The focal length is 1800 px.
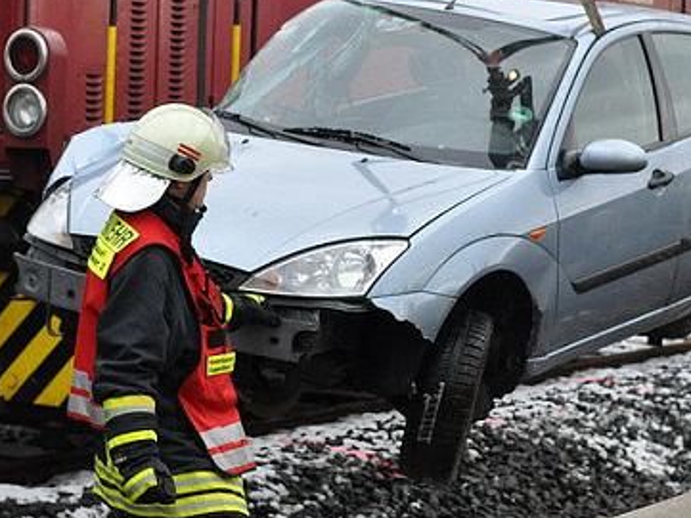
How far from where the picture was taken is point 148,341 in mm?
4574

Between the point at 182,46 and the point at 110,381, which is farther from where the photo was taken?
the point at 182,46

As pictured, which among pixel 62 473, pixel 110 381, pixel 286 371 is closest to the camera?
pixel 110 381

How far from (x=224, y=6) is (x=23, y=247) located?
1.99 metres

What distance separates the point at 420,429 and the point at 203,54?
3290 mm

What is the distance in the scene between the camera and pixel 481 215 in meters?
6.76

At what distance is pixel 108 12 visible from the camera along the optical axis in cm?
868

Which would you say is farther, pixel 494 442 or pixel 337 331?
pixel 494 442

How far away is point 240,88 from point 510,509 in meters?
2.19

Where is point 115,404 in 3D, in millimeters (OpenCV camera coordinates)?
(-568, 359, 4518)

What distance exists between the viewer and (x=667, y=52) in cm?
840

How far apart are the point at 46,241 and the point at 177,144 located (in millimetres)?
2294

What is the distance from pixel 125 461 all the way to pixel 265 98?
3.56 metres

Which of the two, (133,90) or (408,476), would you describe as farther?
(133,90)

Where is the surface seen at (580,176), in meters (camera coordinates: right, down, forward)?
(0.97, -0.34, 7.36)

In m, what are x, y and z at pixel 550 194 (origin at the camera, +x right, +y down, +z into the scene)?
(0.82, -0.26, 7.18)

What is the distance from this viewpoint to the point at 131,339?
15.0 ft

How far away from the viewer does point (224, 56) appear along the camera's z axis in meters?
9.41

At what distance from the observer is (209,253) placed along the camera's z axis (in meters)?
6.40

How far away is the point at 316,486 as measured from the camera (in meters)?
7.49

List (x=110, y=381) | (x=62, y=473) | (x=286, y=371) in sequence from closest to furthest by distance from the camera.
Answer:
1. (x=110, y=381)
2. (x=286, y=371)
3. (x=62, y=473)

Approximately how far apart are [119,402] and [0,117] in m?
4.18

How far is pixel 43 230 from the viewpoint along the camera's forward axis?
6932 millimetres
